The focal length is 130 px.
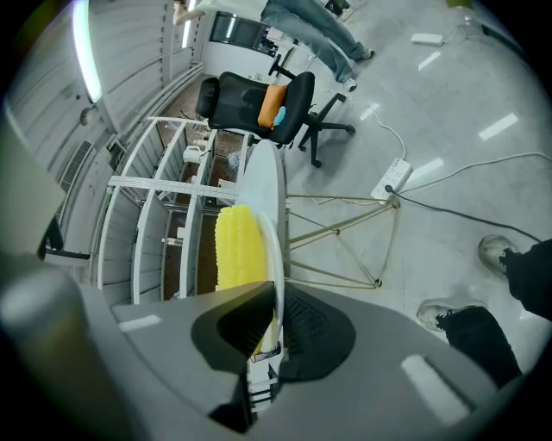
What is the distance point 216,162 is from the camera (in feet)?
5.976

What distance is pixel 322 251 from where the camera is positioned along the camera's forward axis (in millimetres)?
907

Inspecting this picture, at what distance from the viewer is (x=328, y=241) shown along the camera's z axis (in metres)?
0.870

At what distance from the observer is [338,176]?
830 mm

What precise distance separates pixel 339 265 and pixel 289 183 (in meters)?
1.060

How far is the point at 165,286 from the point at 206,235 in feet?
2.691

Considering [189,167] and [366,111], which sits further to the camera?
[189,167]

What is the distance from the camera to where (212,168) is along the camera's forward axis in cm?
178.1

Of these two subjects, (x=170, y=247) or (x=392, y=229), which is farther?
(x=170, y=247)

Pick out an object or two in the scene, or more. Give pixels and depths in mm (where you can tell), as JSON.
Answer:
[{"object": "plate", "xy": [279, 257]}, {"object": "black office chair", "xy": [258, 102], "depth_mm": 849}, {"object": "corn", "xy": [238, 245]}]

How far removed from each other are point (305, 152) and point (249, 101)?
27.83 inches

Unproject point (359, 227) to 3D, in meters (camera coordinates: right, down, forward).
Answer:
(0.454, 0.052, 0.665)

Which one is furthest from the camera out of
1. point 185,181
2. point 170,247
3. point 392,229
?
point 185,181

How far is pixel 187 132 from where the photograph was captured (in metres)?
1.583

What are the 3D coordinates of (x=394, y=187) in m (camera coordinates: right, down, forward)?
(0.520, -0.140, 0.462)

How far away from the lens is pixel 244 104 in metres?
0.851

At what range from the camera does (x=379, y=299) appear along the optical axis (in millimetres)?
487

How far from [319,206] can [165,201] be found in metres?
1.766
